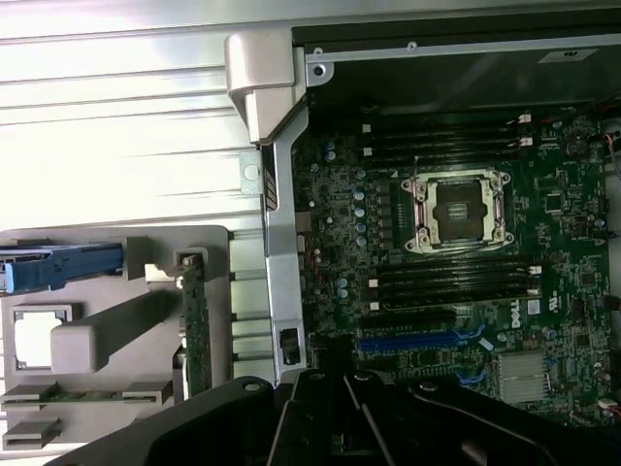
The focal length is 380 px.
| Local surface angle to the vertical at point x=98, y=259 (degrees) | 1° |
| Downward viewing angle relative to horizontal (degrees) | 90° |
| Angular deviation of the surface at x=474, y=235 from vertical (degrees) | 88° |
